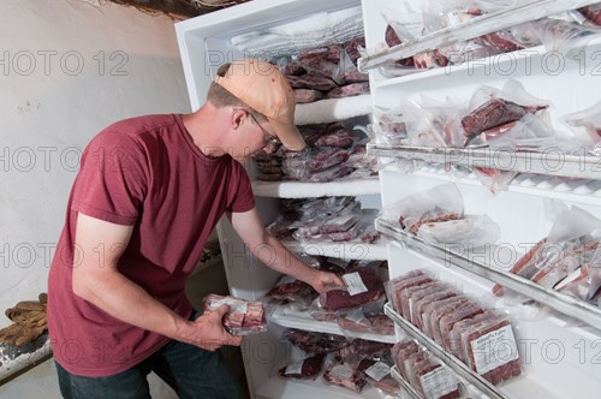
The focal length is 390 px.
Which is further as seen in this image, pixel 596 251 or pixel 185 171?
pixel 185 171

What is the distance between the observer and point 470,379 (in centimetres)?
105

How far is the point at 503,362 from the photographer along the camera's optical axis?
109 cm

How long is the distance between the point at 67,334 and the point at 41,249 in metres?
0.53

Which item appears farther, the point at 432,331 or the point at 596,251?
the point at 432,331

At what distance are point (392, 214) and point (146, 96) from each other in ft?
4.99

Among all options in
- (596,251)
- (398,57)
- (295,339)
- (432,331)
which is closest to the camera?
(596,251)

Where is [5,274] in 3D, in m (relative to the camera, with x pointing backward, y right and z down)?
(-1.57, -1.11, 0.28)

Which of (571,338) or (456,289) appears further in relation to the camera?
(456,289)

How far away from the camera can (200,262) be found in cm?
219

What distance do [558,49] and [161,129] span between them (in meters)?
1.07

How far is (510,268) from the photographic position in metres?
0.92

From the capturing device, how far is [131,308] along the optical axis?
113cm

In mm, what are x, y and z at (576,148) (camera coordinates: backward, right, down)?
(-725, 528, -98)

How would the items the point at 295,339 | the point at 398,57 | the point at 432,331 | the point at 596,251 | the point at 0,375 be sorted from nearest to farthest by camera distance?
the point at 596,251 → the point at 398,57 → the point at 432,331 → the point at 0,375 → the point at 295,339

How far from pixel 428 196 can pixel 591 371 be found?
650 millimetres

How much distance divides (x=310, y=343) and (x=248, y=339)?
12.6 inches

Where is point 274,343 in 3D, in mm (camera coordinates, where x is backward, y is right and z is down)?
(-2096, -132, 751)

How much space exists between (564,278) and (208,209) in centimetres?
109

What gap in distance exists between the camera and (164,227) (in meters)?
1.29

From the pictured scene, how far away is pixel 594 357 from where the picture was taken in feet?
3.40

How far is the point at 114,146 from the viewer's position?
1123 millimetres

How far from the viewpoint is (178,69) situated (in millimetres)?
2305
